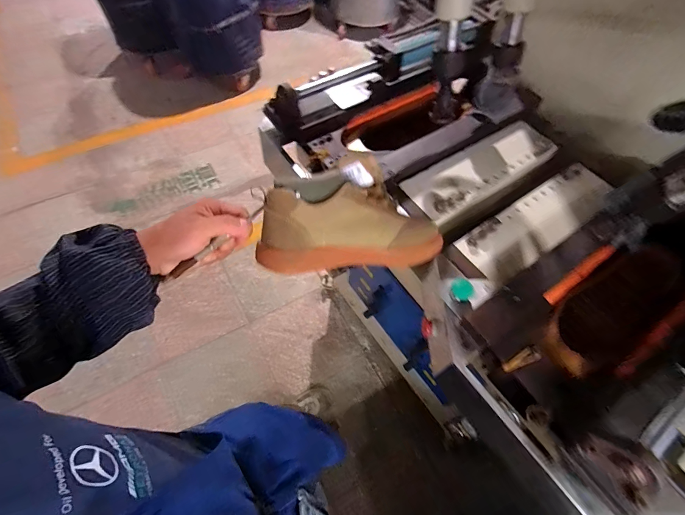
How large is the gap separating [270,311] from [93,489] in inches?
53.65

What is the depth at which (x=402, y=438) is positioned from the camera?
1.28 metres

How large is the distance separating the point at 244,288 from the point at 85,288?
1.26 metres

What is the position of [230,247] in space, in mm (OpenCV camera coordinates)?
(-145, -13, 454)

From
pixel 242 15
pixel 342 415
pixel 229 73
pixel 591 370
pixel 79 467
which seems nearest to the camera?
pixel 79 467

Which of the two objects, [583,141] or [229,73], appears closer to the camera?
[583,141]

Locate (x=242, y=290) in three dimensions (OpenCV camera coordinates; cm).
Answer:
(-45.7, 15.2, 161.0)

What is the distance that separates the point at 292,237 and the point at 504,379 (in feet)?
1.52

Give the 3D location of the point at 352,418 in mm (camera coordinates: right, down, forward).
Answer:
(40, 636, 1390)

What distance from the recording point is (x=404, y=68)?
0.85 metres

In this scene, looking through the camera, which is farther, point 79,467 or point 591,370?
point 591,370

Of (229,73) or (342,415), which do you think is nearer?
(342,415)

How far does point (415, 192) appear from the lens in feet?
2.48

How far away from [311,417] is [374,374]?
65.4 centimetres

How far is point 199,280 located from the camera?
63.79 inches

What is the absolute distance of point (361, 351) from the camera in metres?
1.49

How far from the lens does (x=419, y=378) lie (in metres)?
1.19

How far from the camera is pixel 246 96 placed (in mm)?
2344

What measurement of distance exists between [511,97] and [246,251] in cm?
126.4

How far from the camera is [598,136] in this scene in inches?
33.65

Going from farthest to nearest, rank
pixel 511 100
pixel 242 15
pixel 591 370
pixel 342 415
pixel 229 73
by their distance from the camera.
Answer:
pixel 229 73, pixel 242 15, pixel 342 415, pixel 511 100, pixel 591 370

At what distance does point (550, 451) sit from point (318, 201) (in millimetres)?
477

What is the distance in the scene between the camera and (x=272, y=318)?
1.56 m
